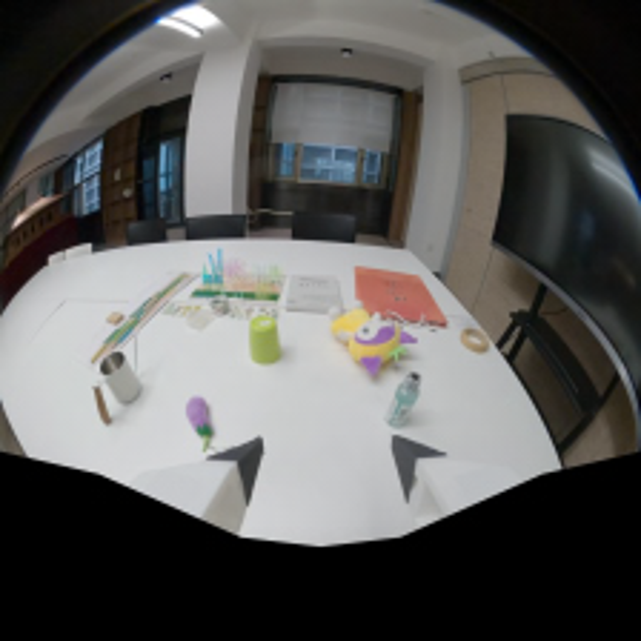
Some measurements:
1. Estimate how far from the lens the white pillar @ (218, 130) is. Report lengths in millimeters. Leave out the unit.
1953
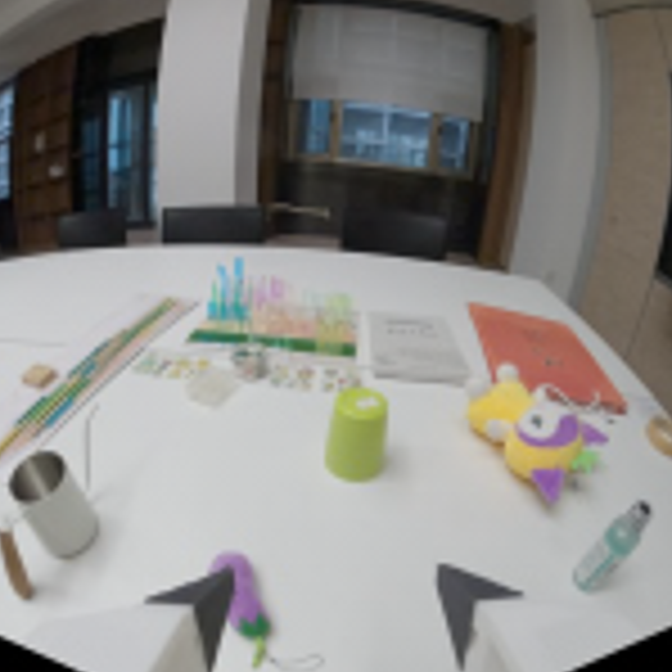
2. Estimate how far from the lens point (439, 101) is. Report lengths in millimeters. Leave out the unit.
3972
